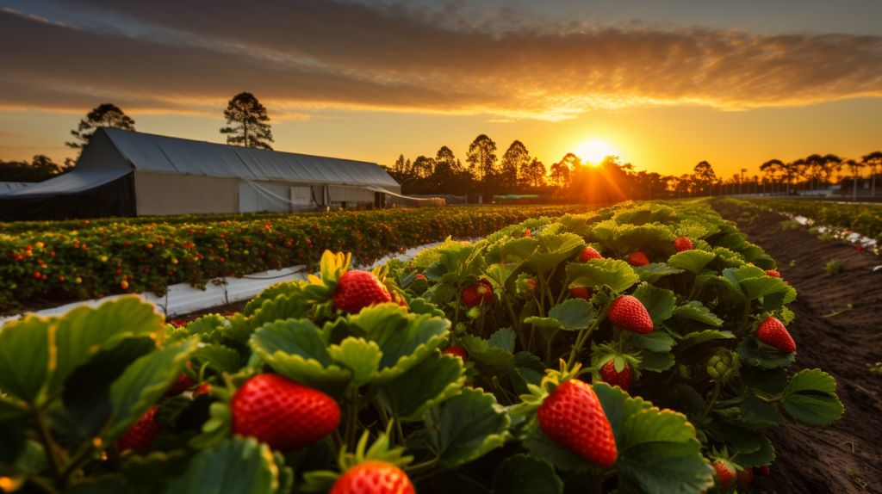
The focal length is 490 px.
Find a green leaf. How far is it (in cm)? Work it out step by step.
Pixel: (146, 384)
Endpoints: (107, 435), (193, 337)
Size in pixels = √((193 − 107)² + (435 − 337)²) = 130 px
Physical size ≈ 4.7 cm
Distance = focal length × physical size ÷ size in pixels = 490 × 4.7 ÷ 130 = 17.7 cm
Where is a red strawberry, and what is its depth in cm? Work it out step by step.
Pixel: (283, 412)
Endpoints: (230, 404), (338, 422)
Size in pixels = √((338 − 230)² + (422 − 404)²) = 109 px
Physical size ≈ 4.4 cm
Distance = focal length × physical size ÷ size in pixels = 490 × 4.4 ÷ 109 = 19.8 cm
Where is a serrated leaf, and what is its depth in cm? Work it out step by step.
Pixel: (466, 427)
Endpoints: (433, 446), (501, 408)
Size in pixels = √((501 − 433)² + (446 − 408)²) = 78 px
Physical size ≈ 3.8 cm
Distance = focal length × physical size ÷ size in pixels = 490 × 3.8 ÷ 78 = 23.9 cm
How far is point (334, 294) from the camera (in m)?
0.287
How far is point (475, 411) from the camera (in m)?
0.244
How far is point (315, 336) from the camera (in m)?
0.226
